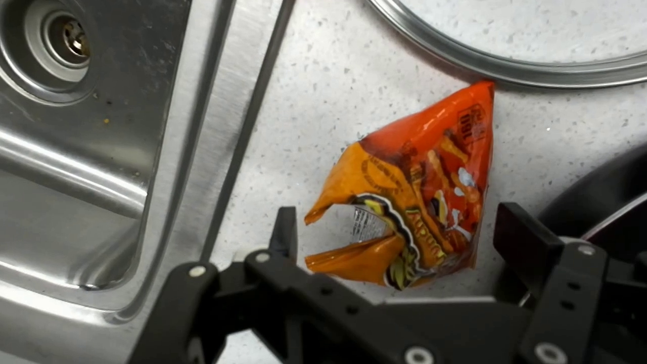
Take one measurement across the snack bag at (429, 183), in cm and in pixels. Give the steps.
Actual size ≈ 7.6 cm
Edge pixels: (333, 166), (484, 193)
Apparent size = √((484 - 333)² + (193 - 166)²) = 153 px
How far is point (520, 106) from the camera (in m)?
0.198
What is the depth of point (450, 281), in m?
0.252
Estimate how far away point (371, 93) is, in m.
0.203
